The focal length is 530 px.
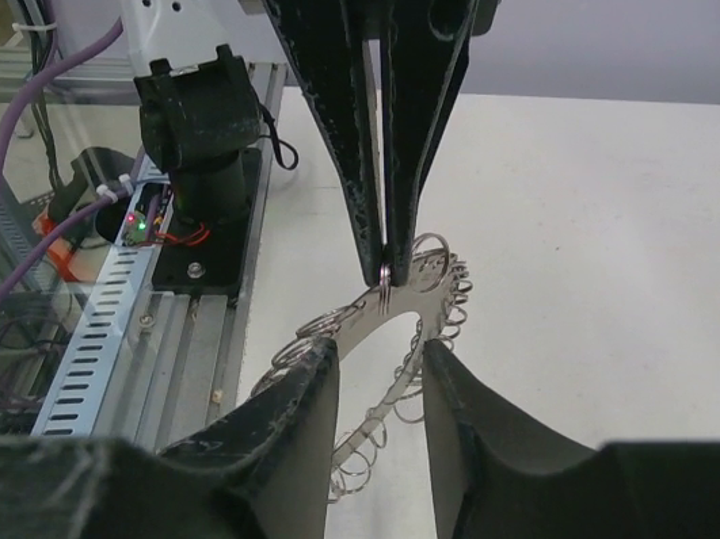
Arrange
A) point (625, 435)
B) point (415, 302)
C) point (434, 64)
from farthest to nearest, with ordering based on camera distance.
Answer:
point (625, 435) > point (415, 302) > point (434, 64)

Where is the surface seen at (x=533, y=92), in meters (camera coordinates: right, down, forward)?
(0.248, -0.252, 0.747)

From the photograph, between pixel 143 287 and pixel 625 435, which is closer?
pixel 625 435

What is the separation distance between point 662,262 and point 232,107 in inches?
15.63

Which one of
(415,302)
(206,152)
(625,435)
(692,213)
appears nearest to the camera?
(415,302)

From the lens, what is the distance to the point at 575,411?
362mm

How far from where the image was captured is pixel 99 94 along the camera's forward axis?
0.676 meters

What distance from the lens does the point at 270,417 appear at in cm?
8.9

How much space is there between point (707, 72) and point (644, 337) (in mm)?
528

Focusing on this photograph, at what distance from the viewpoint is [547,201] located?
0.530 meters

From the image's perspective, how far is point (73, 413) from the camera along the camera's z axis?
1.160 ft

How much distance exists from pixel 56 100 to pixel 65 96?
0.013 m

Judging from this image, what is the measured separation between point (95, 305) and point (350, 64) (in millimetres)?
373

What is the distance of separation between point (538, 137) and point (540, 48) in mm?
169

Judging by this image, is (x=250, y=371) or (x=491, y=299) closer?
(x=250, y=371)

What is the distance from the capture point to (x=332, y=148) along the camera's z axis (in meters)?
0.130

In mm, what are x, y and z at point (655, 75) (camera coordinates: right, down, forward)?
(417, -275, 729)

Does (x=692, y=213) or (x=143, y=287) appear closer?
(x=143, y=287)

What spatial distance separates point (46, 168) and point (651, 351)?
2.528 feet

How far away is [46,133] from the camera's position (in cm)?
69.3

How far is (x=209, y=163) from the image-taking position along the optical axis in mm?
430

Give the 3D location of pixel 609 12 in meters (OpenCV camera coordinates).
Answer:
(0.321, -0.330, 0.669)

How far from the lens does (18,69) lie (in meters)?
0.678
